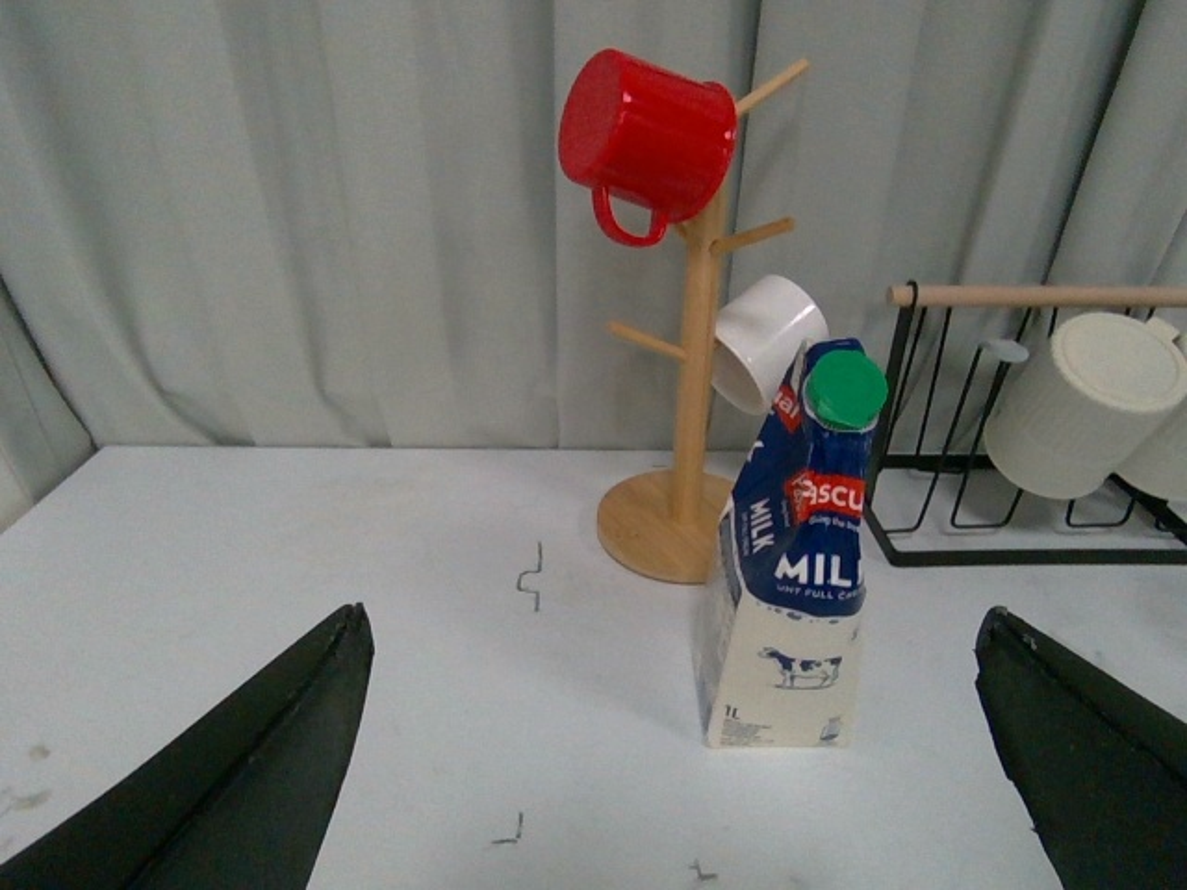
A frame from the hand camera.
<question>A scanner reads this picture one horizontal line at a time, beginning with the top line. Which of the cup or the wooden mug tree does it reach first?</question>
<answer>the cup</answer>
<question>To touch the cup, would the camera have to travel farther than the wooden mug tree is from it?</question>
<answer>no</answer>
<question>Suppose a sound pulse were emitted from the camera. Which would it hit sooner, the wooden mug tree or the cup?</question>
<answer>the cup</answer>
<question>Ranked by vertical place in the image, with rank 1 nearest the top edge, which of the cup or the wooden mug tree has the higher-numbered rank?</question>
<answer>the wooden mug tree</answer>
